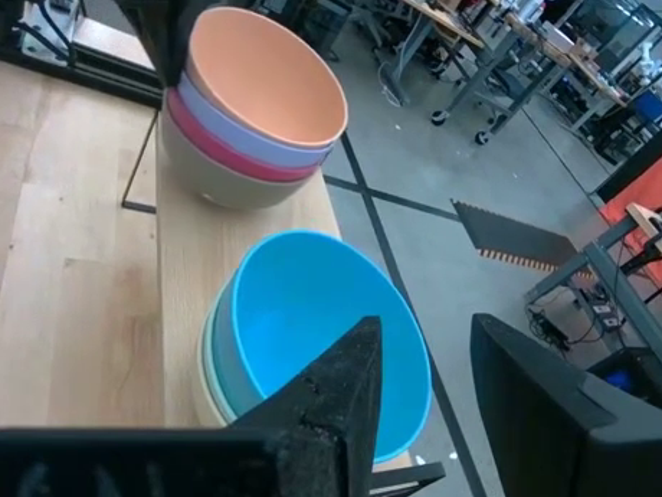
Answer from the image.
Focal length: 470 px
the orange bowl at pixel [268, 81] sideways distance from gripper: Left by 11cm
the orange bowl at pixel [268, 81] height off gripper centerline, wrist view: Up by 5cm
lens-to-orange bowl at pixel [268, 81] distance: 44cm
